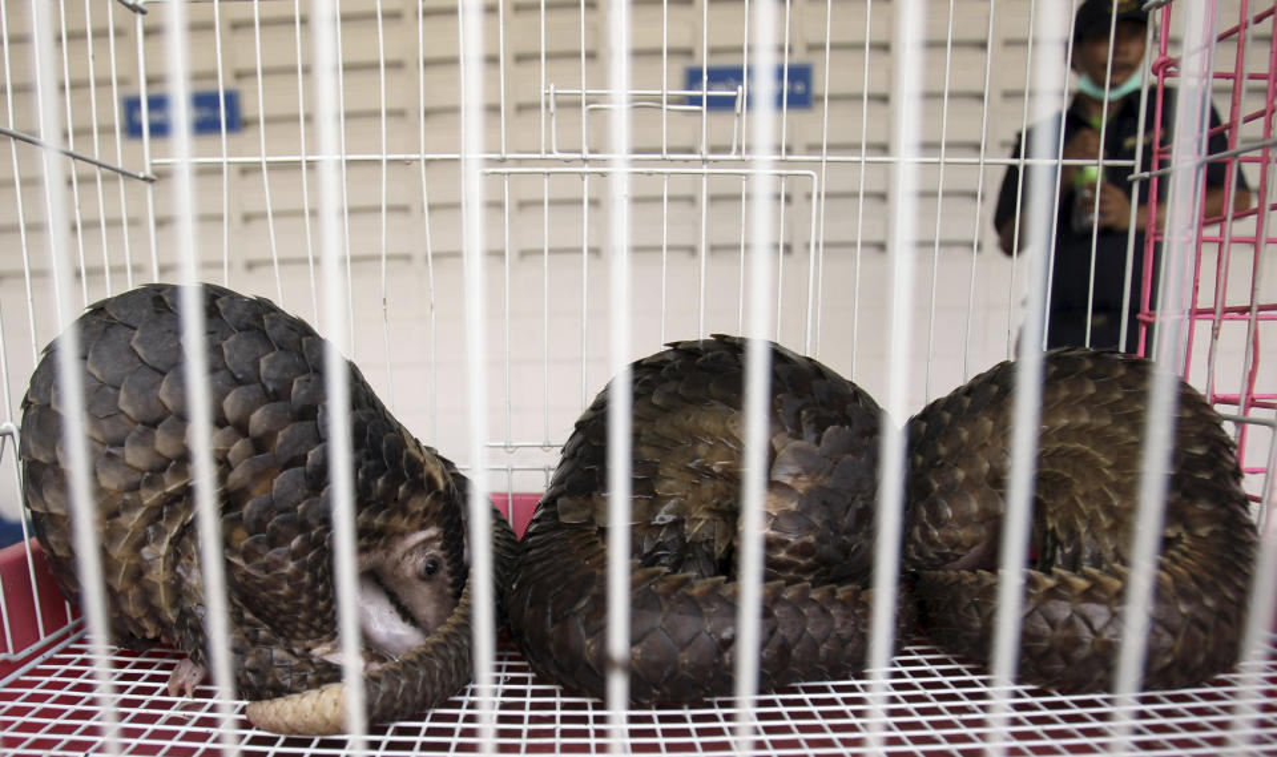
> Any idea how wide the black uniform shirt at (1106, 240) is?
1.7 feet
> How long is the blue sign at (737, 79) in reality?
1.0 feet
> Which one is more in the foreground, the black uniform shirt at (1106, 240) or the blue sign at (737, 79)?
the black uniform shirt
